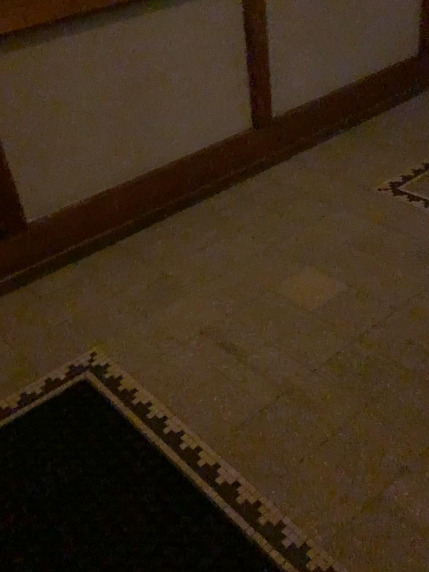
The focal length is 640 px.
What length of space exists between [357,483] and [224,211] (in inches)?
57.8

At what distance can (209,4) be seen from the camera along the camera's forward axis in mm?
2542

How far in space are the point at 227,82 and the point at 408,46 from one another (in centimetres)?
128

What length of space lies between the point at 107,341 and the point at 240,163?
121cm

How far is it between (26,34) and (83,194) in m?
0.63

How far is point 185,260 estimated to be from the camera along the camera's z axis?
2506 millimetres

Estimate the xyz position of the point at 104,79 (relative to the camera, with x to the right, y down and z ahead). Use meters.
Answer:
(-0.41, -0.77, 2.39)

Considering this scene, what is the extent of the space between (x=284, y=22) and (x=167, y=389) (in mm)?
1796

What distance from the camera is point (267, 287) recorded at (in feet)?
7.56

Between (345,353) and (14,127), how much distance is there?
137 cm

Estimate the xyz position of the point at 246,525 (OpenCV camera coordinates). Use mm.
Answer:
(75, 568, 1537)

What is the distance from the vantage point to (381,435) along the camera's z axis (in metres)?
1.71

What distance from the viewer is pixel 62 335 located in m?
2.21

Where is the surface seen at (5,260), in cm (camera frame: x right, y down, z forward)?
(-77, -10, 240)

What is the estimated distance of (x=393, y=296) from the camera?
2181 mm

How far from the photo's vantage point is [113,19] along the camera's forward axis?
7.55 ft

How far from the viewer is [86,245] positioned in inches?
103

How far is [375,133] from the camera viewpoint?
3.27 metres
